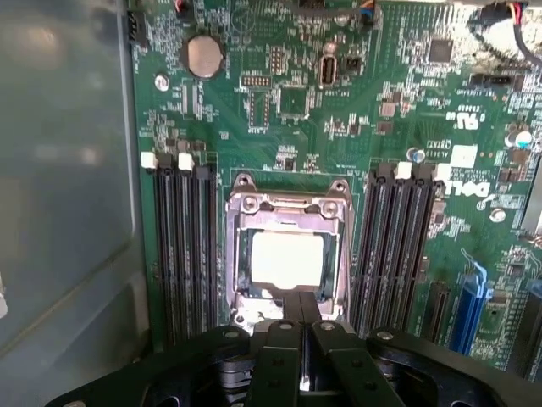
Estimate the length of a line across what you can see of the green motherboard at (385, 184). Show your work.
Physical size ≈ 22.5 cm
Opposite edges: (141, 184), (534, 184)
Apparent size = 534 - 141 = 393 px
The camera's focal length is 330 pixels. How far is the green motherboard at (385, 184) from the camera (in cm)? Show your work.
Depth = focal length · physical size / apparent size = 330 · 22.5 / 393 = 18.9 cm
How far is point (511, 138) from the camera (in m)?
0.18
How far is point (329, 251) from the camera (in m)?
0.20
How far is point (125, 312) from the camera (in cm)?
20.4
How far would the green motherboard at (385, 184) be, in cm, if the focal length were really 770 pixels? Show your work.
Depth = focal length · physical size / apparent size = 770 · 22.5 / 393 = 44.1 cm
